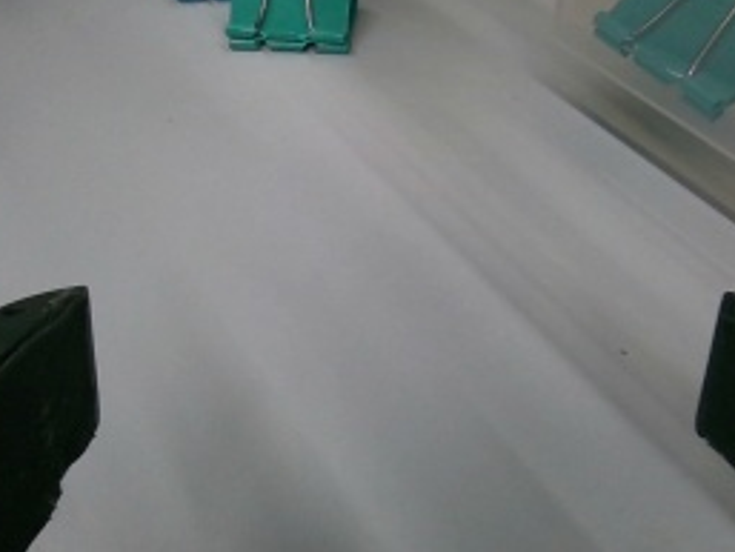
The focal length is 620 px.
Range to the surface at (404, 138), in cm? Round it. Digits only. -> 18
Please compute the straight-line distance between the surface at (567, 241) and the surface at (450, 130). (in cm) Round it. Digits only. -> 5
I want to know how far the surface at (459, 384) is from the camera. (in cm) Round it. Digits only. -> 14
How far apart, point to point, are the surface at (447, 15) and the surface at (404, 138), in cm? Round it. Digits only. -> 6
How far is the surface at (447, 15) from me, looking through this camera, in cm? Round it. Digits only. -> 22
For the log: distance between the surface at (459, 384) and the surface at (627, 481), in cm? Round it. Digits only. -> 4
Which is closest to the camera between the surface at (567, 241) and the surface at (630, 539)? -> surface at (630, 539)
Which is farther from the spot the photo was taken from, the surface at (627, 481) or the surface at (450, 130)? -> surface at (450, 130)
